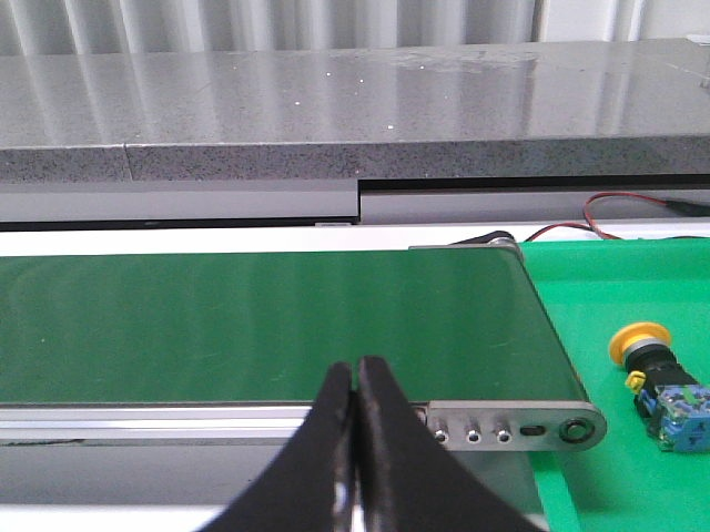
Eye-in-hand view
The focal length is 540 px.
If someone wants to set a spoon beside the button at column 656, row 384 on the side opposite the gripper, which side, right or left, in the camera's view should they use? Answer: Right
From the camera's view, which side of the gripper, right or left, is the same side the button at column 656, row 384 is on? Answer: Right
